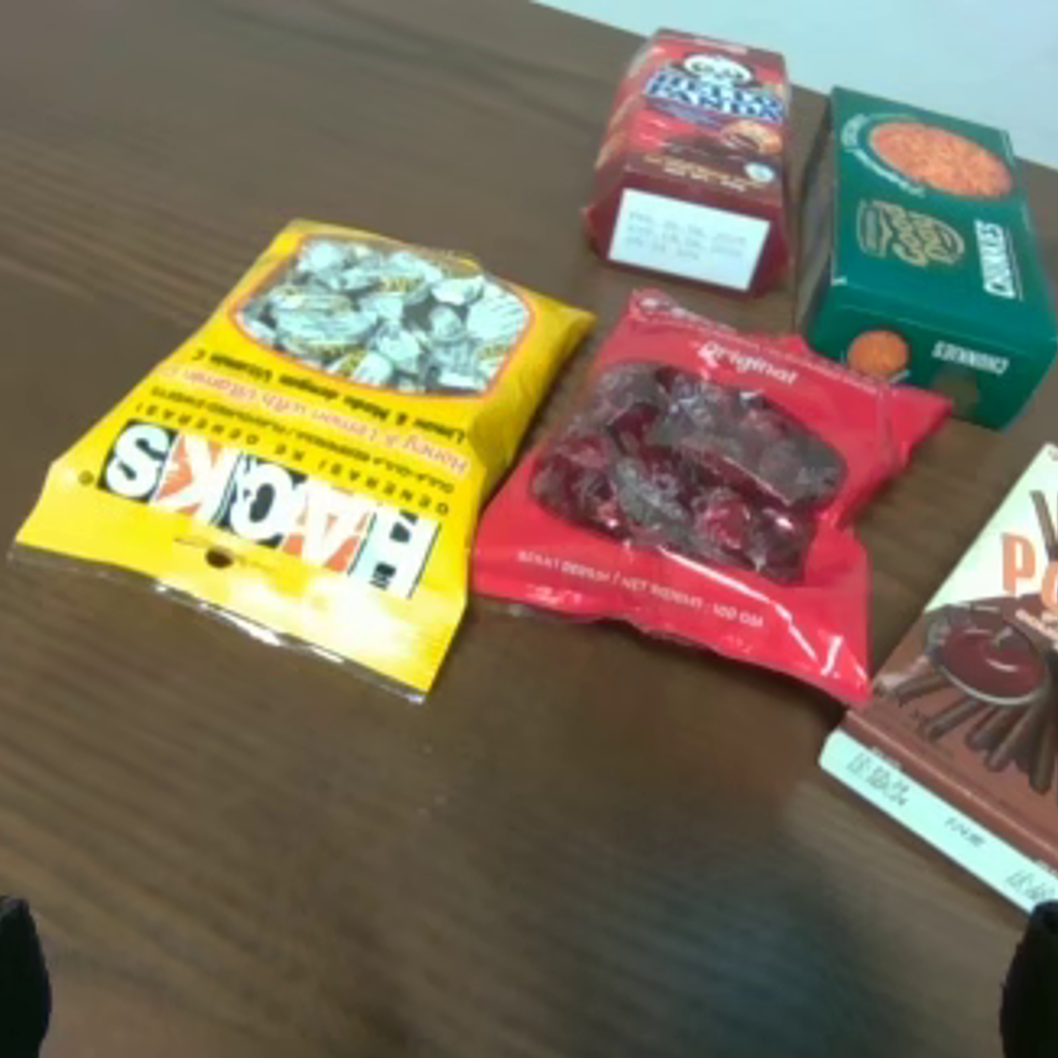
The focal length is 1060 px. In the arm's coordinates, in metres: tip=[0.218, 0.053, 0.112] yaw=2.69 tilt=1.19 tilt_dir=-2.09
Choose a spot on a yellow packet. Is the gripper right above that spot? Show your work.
Yellow packet: at (274, 485)
Where the gripper would land: below the image
Gap right in the image ≈ -0.046 m
Gap up in the image ≈ 0.161 m
Image right, in the arm's axes = (cos(yaw), sin(yaw)) = (cos(2.69), sin(2.69)) = (-0.900, 0.436)
Image up, in the arm's axes = (-sin(yaw), cos(yaw)) = (-0.436, -0.900)
Move = gap right × image right + gap up × image up = -0.046 × (-0.900, 0.436) + 0.161 × (-0.436, -0.900) = (-0.029, -0.165) m
Goal = tip + move = (0.218, 0.053) + (-0.029, -0.165) = (0.189, -0.112) m
Length of the move = √((-0.029)² + (-0.165)²) = 0.168 m
Lined up (within 0.02 m)? 0.168 ≥ 0.02, so no
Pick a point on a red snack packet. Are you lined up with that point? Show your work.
Red snack packet: at (663, 524)
Where the gripper would land: below the image
Gap right in the image ≈ 0.055 m
Gap up in the image ≈ 0.157 m
Image right, in the arm's axes = (cos(yaw), sin(yaw)) = (cos(2.69), sin(2.69)) = (-0.900, 0.436)
Image up, in the arm's axes = (-sin(yaw), cos(yaw)) = (-0.436, -0.900)
Move = gap right × image right + gap up × image up = 0.055 × (-0.900, 0.436) + 0.157 × (-0.436, -0.900) = (-0.118, -0.117) m
Goal = tip + move = (0.218, 0.053) + (-0.118, -0.117) = (0.100, -0.064) m
Length of the move = √((-0.118)² + (-0.117)²) = 0.166 m
Lined up (within 0.02 m)? 0.166 ≥ 0.02, so no
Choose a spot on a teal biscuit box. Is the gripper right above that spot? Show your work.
Teal biscuit box: at (923, 290)
Where the gripper would land: below the image
Gap right in the image ≈ 0.149 m
Gap up in the image ≈ 0.267 m
Image right, in the arm's axes = (cos(yaw), sin(yaw)) = (cos(2.69), sin(2.69)) = (-0.900, 0.436)
Image up, in the arm's axes = (-sin(yaw), cos(yaw)) = (-0.436, -0.900)
Move = gap right × image right + gap up × image up = 0.149 × (-0.900, 0.436) + 0.267 × (-0.436, -0.900) = (-0.251, -0.175) m
Goal = tip + move = (0.218, 0.053) + (-0.251, -0.175) = (-0.033, -0.122) m
Length of the move = √((-0.251)² + (-0.175)²) = 0.306 m
Lined up (within 0.02 m)? 0.306 ≥ 0.02, so no
